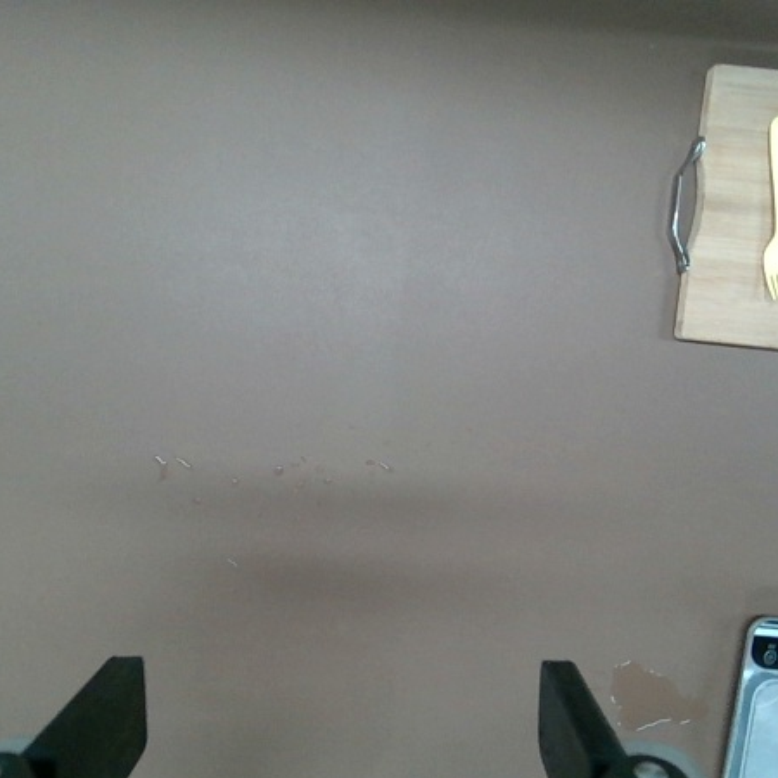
> Does the wet stain located at (x=649, y=701) have a width smaller than 5 inches?
yep
> With the wrist camera held in place, toward which side should the wet stain located at (x=649, y=701) be moved to centre it horizontally in the image?
left
